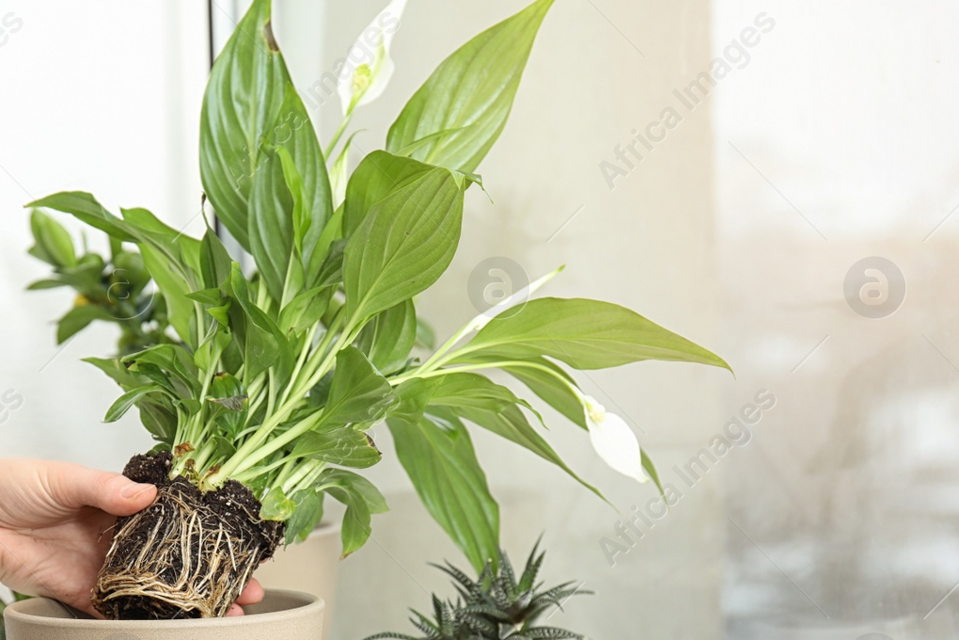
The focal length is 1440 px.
Q1. The plant root at (182, 549): how wide (cm)? No need to be exact.
A1. 9

